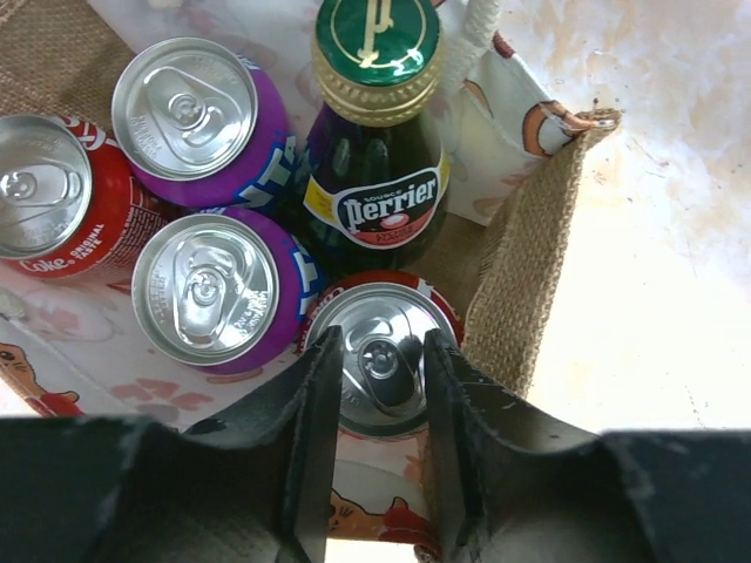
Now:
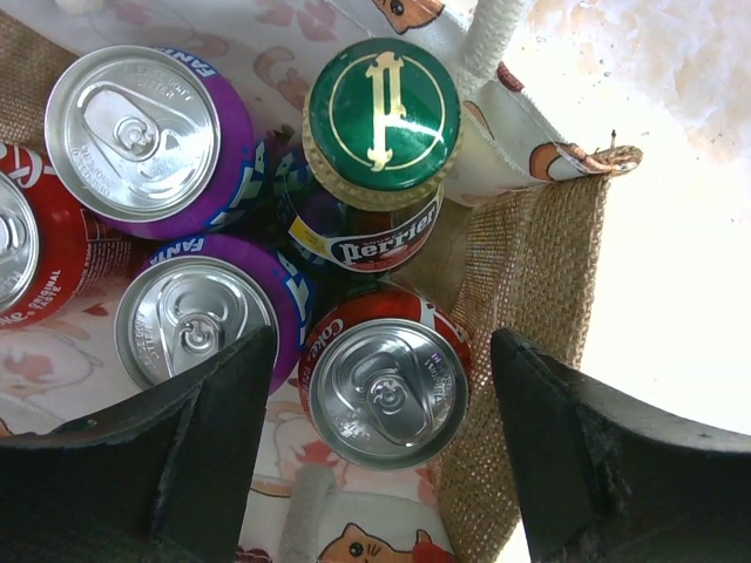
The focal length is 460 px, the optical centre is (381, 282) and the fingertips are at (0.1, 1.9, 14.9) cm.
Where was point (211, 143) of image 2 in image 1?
[248, 120]
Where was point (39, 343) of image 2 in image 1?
[71, 302]
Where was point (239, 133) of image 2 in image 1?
[275, 119]
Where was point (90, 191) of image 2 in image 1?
[140, 155]
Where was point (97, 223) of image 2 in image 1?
[142, 193]
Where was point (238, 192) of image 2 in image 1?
[267, 170]
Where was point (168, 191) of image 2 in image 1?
[205, 158]
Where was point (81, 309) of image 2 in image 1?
[113, 279]
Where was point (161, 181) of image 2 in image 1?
[201, 148]
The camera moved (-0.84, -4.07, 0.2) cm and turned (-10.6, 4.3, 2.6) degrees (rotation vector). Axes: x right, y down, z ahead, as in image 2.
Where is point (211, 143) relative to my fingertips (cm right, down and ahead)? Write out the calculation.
Match in image 1: (248, 120)
Lens distortion: small
With the camera's turn undone = (248, 120) rotated by (10.6, -4.3, -2.6) degrees = (185, 18)
Parallax in y = 18 - 143 = -125 px
Pixels from centre = 18 - 282 = -264 px
Depth = (focal length * move down - pixels from centre * move ahead) / parallax = (460 * (-4.07) - (-264) * 0.2) / (-125) = (-1872.2 - (-52.8)) / (-125) = -1819.4 / (-125) = 14.6 cm
Right of the camera = (x - centre x) * depth / focal length = (211 - 381) * 14.6 / 460 = -5.4 cm
Down from the camera = (y - centre y) * depth / focal length = (143 - 282) * 14.6 / 460 = -4.4 cm
Offset = (right, down, depth) - fingertips = (-5.4, -4.4, 14.6) - (0.1, 1.9, 14.9) = (-5.5, -6.3, -0.3) cm
Would the fingertips close on that exact spot? no
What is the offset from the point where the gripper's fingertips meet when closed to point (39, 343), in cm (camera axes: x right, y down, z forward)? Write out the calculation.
Match in image 1: (71, 302)
Lens distortion: small
With the camera's turn undone = (71, 302) rotated by (10.6, -4.3, -2.6) degrees = (15, 231)
Parallax in y = 231 - 343 = -112 px
Pixels from centre = 231 - 282 = -51 px
Depth = (focal length * move down - pixels from centre * move ahead) / parallax = (460 * (-4.07) - (-51) * 0.2) / (-112) = (-1872.2 - (-10.2)) / (-112) = -1862 / (-112) = 16.6 cm
Right of the camera ≈ -12.5 cm
Down from the camera ≈ 2.2 cm
Offset = (right, down, depth) - fingertips = (-12.5, 2.2, 16.6) - (0.1, 1.9, 14.9) = (-12.6, 0.3, 1.7) cm
Would the fingertips close on that exact spot? no
